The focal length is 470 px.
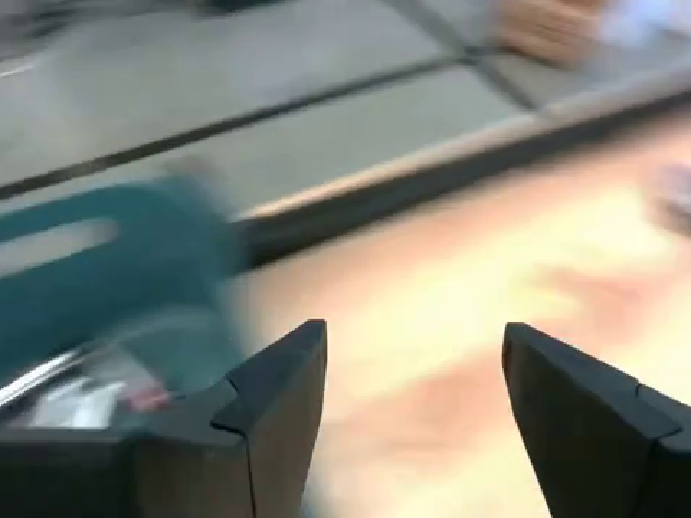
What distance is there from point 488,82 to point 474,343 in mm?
1829

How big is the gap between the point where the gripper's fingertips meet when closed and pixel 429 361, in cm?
12.1

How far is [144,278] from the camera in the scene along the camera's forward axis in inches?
8.65

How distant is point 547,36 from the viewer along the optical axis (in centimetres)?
181.3

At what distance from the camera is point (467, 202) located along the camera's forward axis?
0.948ft

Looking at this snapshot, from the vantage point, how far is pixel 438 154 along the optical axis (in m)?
0.294

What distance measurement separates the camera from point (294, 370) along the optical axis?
7.9 centimetres

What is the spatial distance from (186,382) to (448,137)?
1.548 meters

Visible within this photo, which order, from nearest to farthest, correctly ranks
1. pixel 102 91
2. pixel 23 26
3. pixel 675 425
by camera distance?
pixel 675 425
pixel 102 91
pixel 23 26

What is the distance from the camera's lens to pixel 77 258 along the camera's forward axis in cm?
20.2

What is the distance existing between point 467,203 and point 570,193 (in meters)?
0.069

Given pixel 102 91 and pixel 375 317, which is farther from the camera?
pixel 102 91

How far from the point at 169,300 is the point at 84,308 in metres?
0.036

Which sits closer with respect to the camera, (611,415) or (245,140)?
(611,415)

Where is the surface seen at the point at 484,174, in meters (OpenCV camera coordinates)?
(0.088, -0.053, 0.291)

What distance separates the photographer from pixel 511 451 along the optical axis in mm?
196

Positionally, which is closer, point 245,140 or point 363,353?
point 363,353

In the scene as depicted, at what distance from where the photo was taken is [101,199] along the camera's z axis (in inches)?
7.49

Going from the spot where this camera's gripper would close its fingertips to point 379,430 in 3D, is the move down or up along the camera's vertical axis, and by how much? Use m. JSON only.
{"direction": "down", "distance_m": 0.056}

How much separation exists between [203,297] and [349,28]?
7.123 feet

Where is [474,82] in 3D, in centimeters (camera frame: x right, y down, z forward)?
(51.3, -70.1, 182.5)

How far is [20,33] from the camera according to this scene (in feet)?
7.144

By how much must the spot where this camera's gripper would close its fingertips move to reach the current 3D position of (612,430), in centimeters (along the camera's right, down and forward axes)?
(2.0, 0.4, -4.7)

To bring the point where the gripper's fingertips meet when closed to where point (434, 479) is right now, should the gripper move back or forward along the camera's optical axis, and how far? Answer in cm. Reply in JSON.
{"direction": "forward", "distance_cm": 8.2}

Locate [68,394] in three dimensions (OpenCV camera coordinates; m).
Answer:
(-0.118, 0.058, 0.204)

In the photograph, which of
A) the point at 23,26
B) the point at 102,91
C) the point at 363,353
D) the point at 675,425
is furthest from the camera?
the point at 23,26

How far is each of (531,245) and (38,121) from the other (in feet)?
6.576
